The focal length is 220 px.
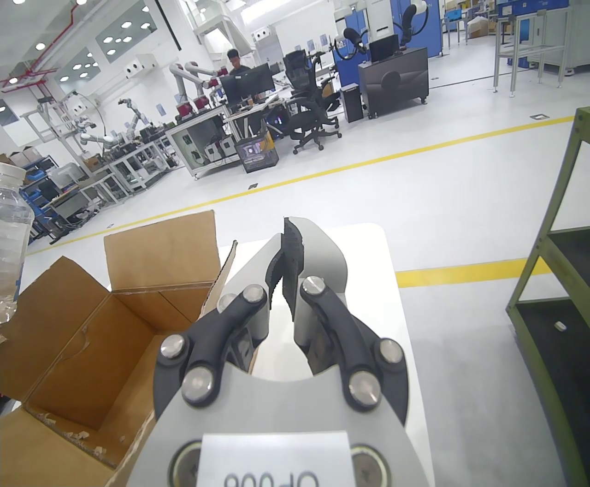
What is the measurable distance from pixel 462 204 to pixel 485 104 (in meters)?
2.06

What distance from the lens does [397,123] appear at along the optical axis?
2738 millimetres

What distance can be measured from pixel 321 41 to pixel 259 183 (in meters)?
3.73

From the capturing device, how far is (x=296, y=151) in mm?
3061

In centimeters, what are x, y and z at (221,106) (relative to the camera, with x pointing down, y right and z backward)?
(-189.6, -89.5, -312.5)

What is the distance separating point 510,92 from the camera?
2.37 metres

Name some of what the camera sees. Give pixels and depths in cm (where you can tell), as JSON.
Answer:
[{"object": "box", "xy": [97, 323], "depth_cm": 44.0}, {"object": "bottle", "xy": [11, 240]}]

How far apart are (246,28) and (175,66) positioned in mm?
2551

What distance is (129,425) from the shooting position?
391mm

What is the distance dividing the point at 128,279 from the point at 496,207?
1.81m

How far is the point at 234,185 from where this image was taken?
2982 millimetres

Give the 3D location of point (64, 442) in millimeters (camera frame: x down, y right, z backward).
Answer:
(238, -255, -229)

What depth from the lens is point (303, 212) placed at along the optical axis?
1922mm

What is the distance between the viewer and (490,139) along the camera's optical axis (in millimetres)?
1788

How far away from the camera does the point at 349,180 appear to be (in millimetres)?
2063

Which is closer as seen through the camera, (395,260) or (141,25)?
(395,260)

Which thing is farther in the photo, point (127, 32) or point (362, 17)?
point (127, 32)

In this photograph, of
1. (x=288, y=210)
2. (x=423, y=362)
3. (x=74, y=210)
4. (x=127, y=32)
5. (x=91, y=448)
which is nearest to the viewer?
(x=91, y=448)
